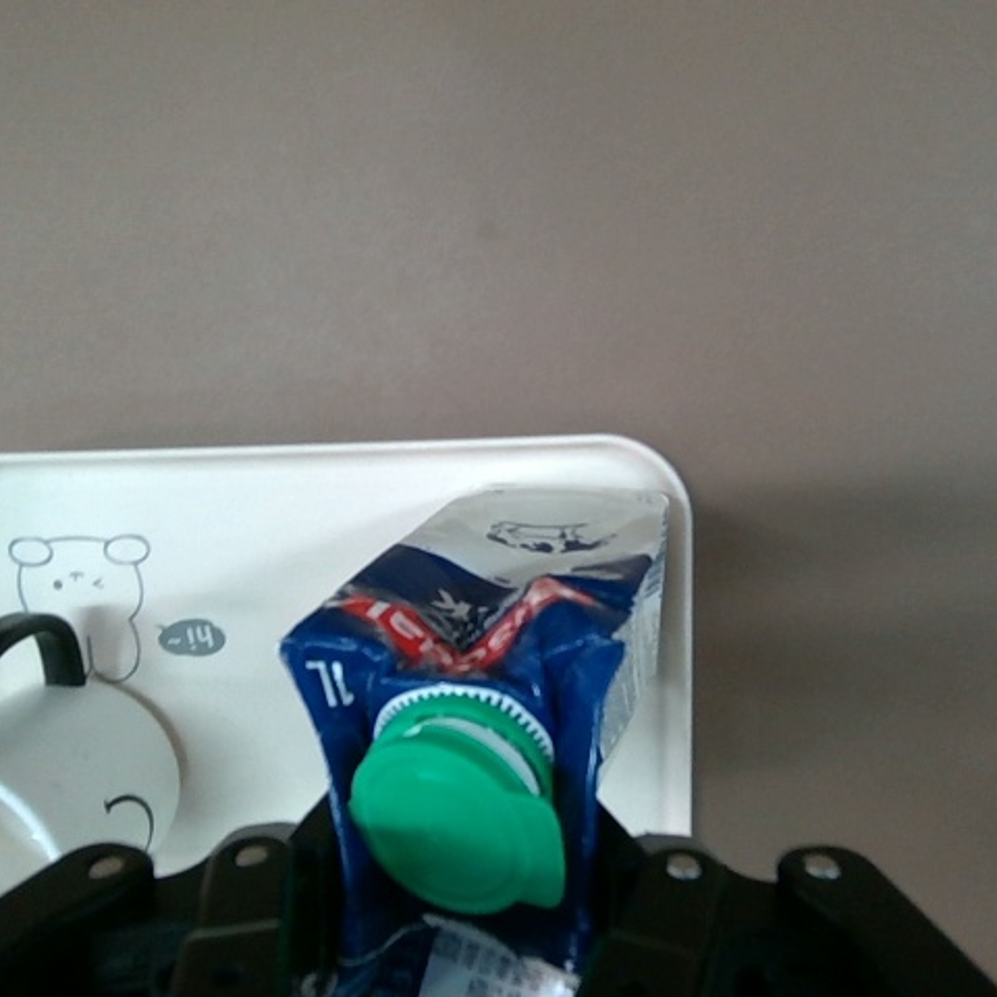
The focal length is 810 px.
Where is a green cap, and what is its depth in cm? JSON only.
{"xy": [451, 784], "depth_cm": 9.6}
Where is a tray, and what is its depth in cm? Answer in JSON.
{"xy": [194, 555], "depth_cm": 33.2}
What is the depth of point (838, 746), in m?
0.329
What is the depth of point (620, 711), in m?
0.129
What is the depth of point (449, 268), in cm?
31.0
